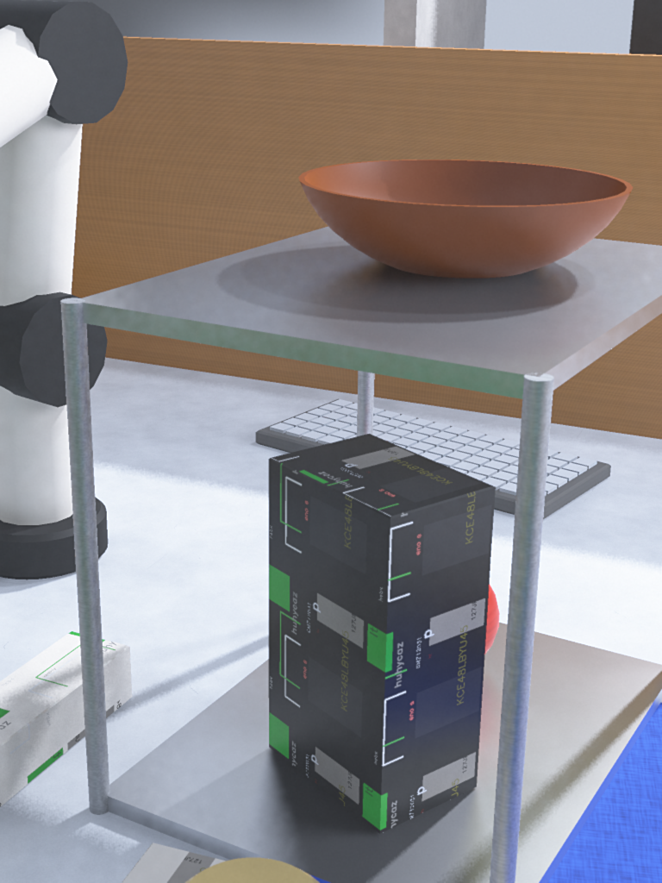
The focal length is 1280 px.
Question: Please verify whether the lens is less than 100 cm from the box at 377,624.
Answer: Yep

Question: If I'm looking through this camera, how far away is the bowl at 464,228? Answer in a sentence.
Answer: The camera is 58.5 cm from the bowl at 464,228.

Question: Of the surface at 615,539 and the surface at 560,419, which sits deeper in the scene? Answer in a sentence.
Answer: The surface at 560,419 is more distant.

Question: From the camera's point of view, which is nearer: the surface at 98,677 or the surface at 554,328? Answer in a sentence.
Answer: The surface at 554,328 is the nearer one.

